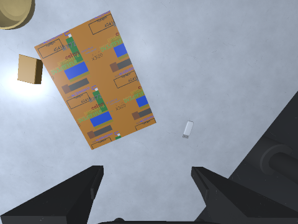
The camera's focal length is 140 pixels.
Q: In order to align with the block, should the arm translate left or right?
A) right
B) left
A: B)
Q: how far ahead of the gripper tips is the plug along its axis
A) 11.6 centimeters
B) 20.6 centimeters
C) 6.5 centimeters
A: B)
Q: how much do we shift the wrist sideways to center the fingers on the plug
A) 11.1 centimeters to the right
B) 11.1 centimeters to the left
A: A)
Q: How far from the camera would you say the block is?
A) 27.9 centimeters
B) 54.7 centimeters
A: A)
